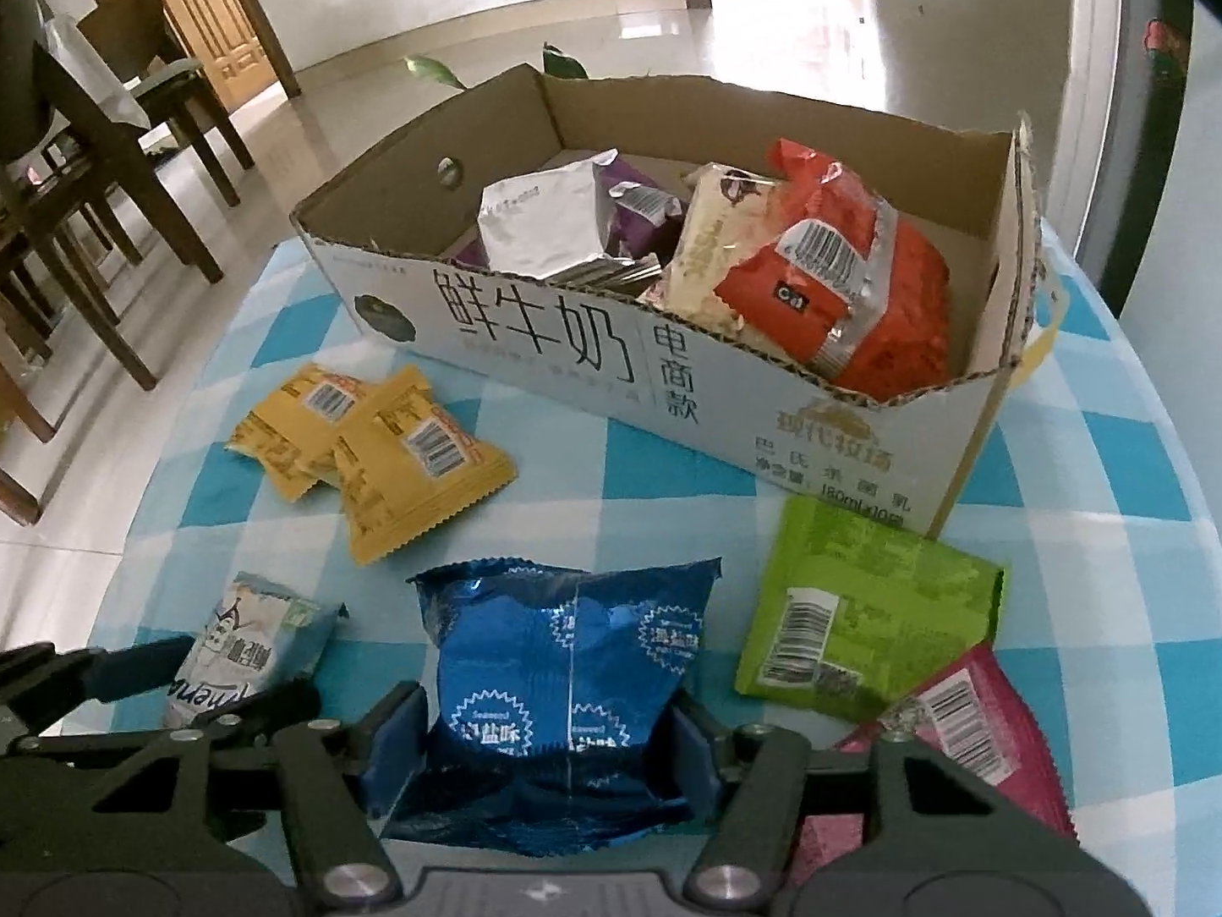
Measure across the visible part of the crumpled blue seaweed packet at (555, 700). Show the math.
True size ≈ 6.1 cm
Opposite edges: (544, 855), (565, 567)
Apparent size = √((565 − 544)² + (855 − 567)²) = 289 px
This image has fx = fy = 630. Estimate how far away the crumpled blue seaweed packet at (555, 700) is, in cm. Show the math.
Depth = focal length × true size / apparent size = 630 × 6.1 / 289 = 13.3 cm
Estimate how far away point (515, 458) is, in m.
0.241
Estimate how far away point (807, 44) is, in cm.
126.9
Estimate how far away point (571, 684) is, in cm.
12.1
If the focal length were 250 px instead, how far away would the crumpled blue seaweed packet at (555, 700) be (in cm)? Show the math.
Depth = focal length × true size / apparent size = 250 × 6.1 / 289 = 5.3 cm
